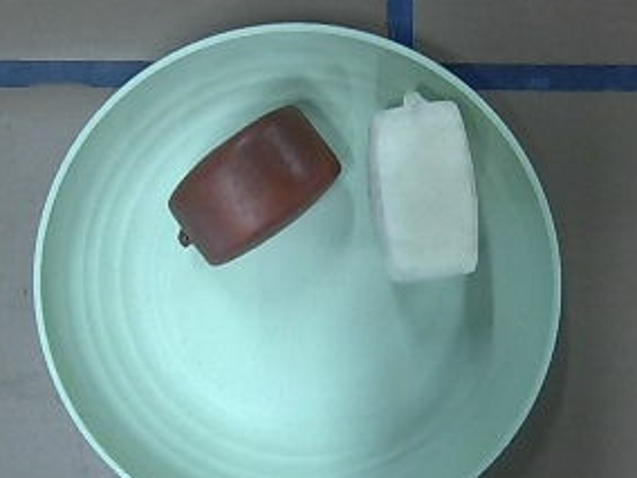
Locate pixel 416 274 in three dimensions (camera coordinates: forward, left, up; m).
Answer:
(0.372, -0.035, -0.013)

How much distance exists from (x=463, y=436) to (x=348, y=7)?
173mm

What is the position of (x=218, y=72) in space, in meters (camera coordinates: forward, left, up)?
(0.392, 0.037, 0.062)

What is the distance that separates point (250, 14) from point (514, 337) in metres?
0.16

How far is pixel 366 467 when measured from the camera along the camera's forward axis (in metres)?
0.42

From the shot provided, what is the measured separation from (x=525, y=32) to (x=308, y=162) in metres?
0.10

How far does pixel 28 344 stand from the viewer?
1.395 ft

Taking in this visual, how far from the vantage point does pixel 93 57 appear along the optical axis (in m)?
0.41

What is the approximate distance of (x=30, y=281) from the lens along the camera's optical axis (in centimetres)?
42.1

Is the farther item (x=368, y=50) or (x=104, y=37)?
(x=104, y=37)

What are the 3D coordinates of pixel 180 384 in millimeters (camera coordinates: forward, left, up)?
(417, 55, -59)

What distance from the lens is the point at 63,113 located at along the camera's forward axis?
41.1 centimetres

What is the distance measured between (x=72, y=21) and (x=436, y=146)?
0.15 meters

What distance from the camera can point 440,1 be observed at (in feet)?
1.32

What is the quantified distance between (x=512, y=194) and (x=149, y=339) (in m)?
0.15

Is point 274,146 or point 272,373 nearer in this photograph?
point 274,146

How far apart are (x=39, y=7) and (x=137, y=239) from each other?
9.6cm

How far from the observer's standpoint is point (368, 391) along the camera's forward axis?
41.9 cm

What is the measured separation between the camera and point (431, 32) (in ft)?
1.32

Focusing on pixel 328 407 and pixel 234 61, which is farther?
pixel 328 407

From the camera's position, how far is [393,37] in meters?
0.40
